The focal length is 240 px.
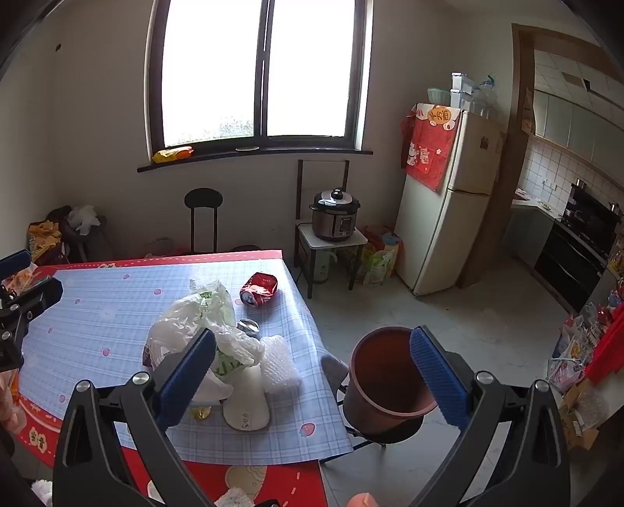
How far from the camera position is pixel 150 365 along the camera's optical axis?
379 mm

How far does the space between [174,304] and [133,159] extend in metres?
1.35

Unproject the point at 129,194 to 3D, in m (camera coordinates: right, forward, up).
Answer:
(-1.170, 1.181, 0.419)

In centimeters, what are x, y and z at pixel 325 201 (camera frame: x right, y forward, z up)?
(8.6, 135.0, 33.2)

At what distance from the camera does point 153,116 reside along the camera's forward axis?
106.0 cm

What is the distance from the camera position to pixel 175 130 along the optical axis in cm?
120.2

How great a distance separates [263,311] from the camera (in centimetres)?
59.3

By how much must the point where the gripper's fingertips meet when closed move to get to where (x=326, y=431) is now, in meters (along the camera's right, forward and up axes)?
(0.025, 0.202, -0.255)

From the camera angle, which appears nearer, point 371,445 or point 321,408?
point 321,408

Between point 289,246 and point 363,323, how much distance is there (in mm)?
810

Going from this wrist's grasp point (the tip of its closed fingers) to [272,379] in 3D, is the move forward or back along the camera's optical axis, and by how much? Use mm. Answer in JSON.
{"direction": "forward", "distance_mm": 256}

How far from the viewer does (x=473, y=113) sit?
3.079 feet

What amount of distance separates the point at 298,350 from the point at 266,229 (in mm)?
1324

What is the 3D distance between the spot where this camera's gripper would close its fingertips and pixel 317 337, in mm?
398

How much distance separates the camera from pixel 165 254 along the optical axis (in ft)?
4.58

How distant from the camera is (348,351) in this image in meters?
1.32

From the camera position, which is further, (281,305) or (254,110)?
(254,110)

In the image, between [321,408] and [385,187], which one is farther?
[385,187]

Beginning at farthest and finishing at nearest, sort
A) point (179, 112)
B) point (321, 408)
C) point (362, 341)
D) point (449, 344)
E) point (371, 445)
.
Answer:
1. point (449, 344)
2. point (179, 112)
3. point (371, 445)
4. point (362, 341)
5. point (321, 408)

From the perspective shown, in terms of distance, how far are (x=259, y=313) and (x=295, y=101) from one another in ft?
4.71

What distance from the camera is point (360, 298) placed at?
168.4 centimetres

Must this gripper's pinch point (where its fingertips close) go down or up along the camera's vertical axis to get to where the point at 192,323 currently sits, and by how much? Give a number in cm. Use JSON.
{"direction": "down", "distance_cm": 5.9}

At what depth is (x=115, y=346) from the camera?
17.09 inches

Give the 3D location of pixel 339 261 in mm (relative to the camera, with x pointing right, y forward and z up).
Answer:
(232, 1914, -20)

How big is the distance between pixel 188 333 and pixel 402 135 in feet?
5.80

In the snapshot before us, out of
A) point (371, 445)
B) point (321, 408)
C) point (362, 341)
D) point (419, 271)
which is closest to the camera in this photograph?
point (321, 408)

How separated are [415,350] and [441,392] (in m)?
0.03
